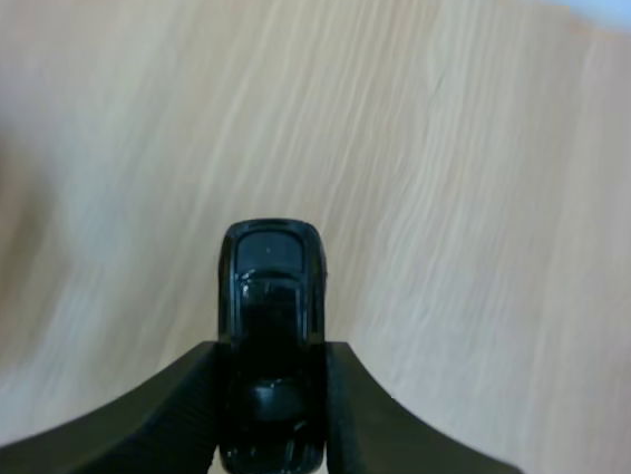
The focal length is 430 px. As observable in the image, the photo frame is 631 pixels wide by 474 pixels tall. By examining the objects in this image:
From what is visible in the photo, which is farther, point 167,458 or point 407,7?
point 407,7

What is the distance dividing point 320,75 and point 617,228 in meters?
0.16

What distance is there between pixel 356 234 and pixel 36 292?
0.13 meters

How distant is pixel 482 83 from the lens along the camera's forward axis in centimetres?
21.0

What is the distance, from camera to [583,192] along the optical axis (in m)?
0.20

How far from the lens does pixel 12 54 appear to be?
0.19m

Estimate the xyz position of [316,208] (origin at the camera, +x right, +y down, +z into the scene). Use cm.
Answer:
(0.0, -1.3, 18.9)

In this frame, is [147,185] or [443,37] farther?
[443,37]

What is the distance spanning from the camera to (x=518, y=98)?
21.1cm

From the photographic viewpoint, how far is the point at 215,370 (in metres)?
0.11

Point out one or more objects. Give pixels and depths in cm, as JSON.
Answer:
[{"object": "table", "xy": [500, 194], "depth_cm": 20.0}, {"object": "small black toy car", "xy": [271, 337], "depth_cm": 11.0}]

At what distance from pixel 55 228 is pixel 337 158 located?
0.12 m

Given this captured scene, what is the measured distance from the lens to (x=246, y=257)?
0.374ft

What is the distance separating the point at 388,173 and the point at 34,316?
0.515 feet

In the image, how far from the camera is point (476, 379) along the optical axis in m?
0.18

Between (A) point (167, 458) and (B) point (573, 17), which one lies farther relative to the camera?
(B) point (573, 17)

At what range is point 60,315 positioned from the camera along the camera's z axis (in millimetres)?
169

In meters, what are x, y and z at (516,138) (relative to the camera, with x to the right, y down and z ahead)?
(0.097, -0.047, 0.207)
